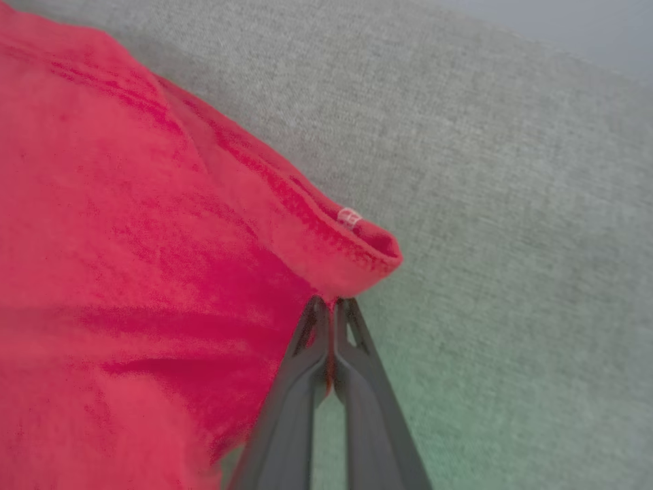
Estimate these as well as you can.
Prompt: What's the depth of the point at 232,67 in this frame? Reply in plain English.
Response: The point at 232,67 sits about 15.2 centimeters away.

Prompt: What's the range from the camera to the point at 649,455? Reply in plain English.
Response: Maybe 12.8 centimeters.

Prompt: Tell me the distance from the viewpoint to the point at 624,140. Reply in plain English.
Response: Roughly 13.7 centimeters from the viewpoint.

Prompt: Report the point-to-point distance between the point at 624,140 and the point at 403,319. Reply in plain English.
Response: Around 11.8 centimeters, point to point.

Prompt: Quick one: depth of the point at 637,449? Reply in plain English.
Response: About 12.8 centimeters.

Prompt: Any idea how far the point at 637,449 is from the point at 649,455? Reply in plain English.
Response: It's about 0.6 centimeters.

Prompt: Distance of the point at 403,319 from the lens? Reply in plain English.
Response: 13.2 centimeters or so.

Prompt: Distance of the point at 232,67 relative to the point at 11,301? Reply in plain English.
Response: Looks like 13.4 centimeters.

